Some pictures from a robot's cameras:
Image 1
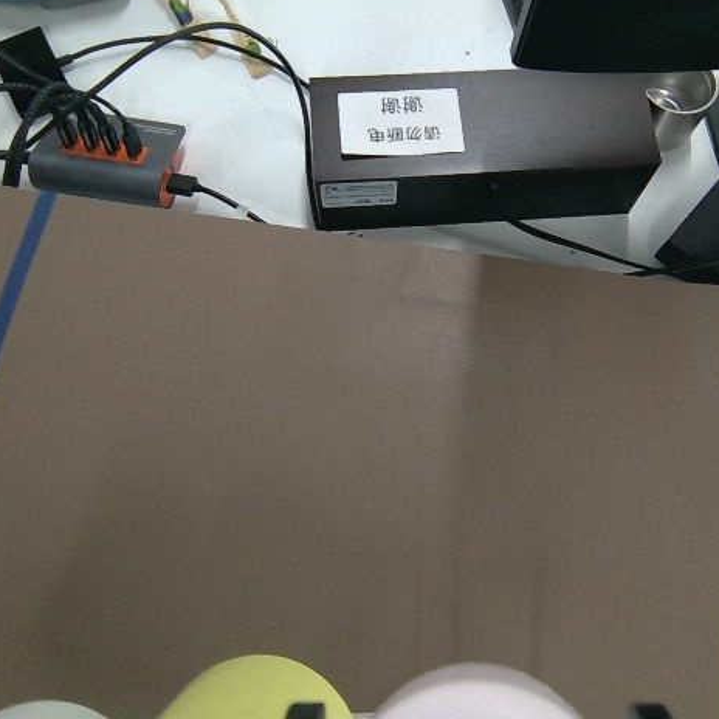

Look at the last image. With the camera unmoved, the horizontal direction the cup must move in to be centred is left.
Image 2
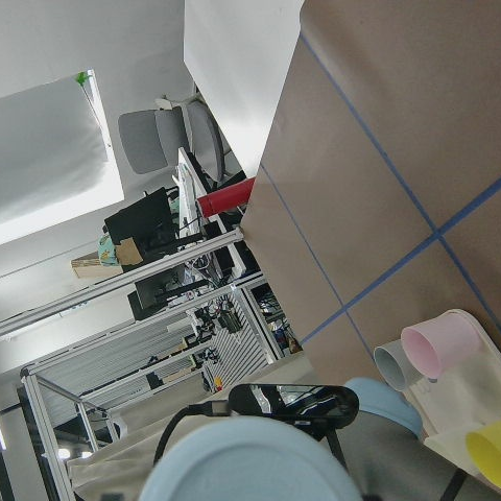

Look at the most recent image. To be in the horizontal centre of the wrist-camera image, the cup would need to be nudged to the left.
